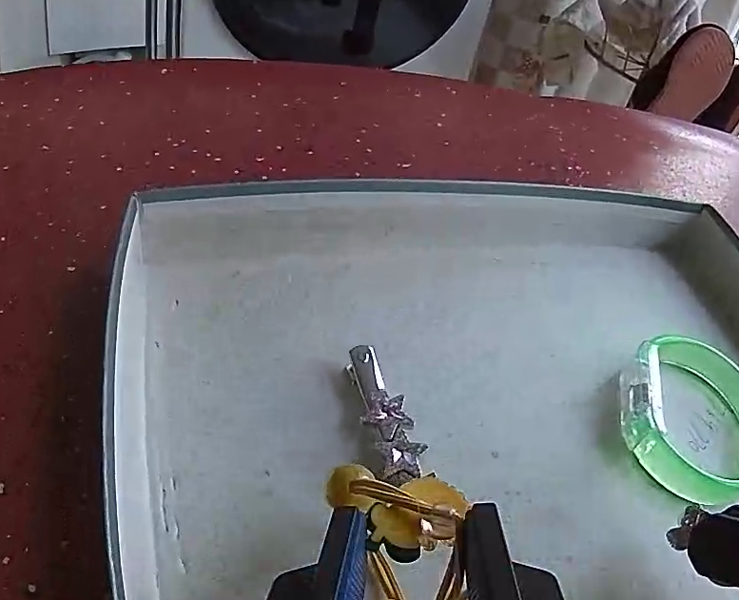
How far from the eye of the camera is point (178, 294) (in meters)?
0.219

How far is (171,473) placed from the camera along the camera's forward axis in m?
0.167

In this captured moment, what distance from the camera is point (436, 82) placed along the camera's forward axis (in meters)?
0.406

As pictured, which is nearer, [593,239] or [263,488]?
[263,488]

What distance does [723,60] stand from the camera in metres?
0.712

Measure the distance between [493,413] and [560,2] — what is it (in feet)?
3.965

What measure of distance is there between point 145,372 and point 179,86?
0.232 meters

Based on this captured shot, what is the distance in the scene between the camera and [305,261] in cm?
24.0

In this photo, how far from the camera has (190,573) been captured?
146 mm

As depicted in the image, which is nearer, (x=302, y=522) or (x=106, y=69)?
(x=302, y=522)

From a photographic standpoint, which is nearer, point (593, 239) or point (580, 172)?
point (593, 239)

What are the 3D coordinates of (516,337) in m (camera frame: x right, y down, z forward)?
(0.059, 0.014, 0.229)

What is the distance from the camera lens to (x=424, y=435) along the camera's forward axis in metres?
0.190

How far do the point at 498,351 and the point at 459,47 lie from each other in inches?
42.71

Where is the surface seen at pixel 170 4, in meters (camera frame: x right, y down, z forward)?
(-0.307, -0.457, 0.781)

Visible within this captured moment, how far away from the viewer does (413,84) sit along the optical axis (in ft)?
1.301

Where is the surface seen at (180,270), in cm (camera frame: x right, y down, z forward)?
(-7.6, -1.3, 22.7)

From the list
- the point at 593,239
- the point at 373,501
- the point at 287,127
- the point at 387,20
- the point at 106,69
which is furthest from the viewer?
the point at 387,20

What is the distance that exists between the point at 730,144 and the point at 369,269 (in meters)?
0.428

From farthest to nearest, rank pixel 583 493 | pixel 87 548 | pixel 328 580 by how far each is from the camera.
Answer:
1. pixel 583 493
2. pixel 87 548
3. pixel 328 580

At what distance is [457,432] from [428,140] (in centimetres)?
20.4

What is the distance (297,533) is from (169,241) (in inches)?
4.88

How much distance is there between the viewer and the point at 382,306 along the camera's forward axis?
9.01 inches
